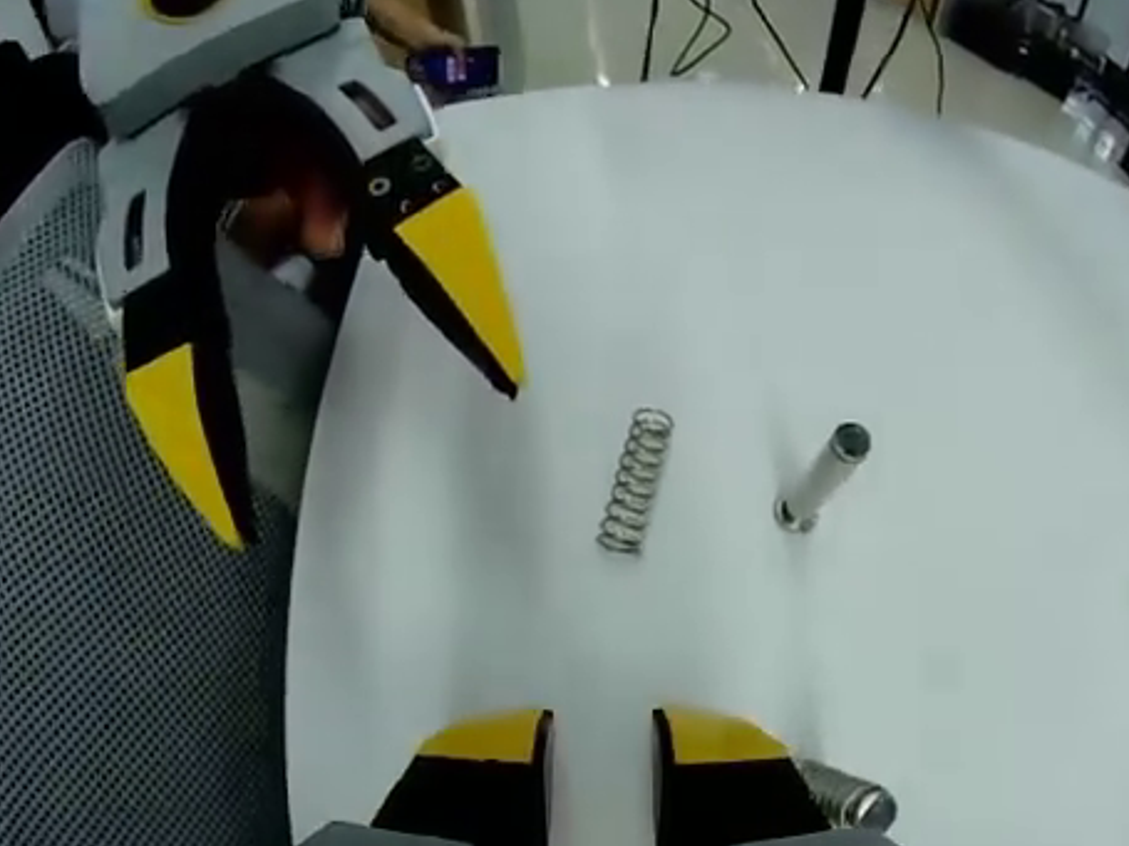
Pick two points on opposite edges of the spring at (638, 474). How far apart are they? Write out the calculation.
Actual size ≈ 5.5 cm
Endpoints: (616, 552), (657, 409)
Size in pixels = √((657 − 616)² + (552 − 409)²) = 149 px
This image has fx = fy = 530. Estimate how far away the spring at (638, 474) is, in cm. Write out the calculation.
Depth = focal length × actual size ÷ size in pixels = 530 × 5.5 ÷ 149 = 19.6 cm
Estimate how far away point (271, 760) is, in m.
0.18
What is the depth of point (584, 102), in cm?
31.1
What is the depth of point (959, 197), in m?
0.26
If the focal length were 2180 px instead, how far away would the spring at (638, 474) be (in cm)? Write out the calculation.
Depth = focal length × actual size ÷ size in pixels = 2180 × 5.5 ÷ 149 = 80.5 cm
